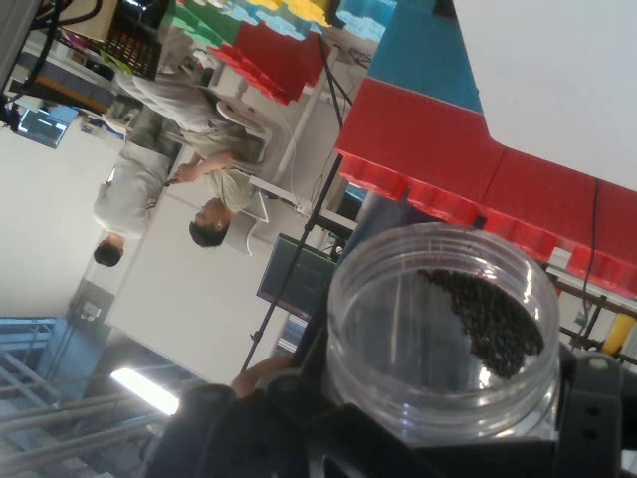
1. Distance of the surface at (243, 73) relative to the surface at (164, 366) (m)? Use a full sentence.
The estimated distance from the surface at (243, 73) to the surface at (164, 366) is 3.67 metres.
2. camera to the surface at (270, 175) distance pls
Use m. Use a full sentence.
The camera sees the surface at (270, 175) at a depth of 2.84 metres.
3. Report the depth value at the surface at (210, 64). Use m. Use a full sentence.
The depth at the surface at (210, 64) is 3.54 metres.
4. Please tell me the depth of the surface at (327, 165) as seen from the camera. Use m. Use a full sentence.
The photo places the surface at (327, 165) at a depth of 2.82 metres.
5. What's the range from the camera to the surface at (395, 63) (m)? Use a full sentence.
Looking through the camera, the surface at (395, 63) is about 1.09 metres away.
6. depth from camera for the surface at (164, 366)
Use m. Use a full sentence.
The camera sees the surface at (164, 366) at a depth of 5.31 metres.
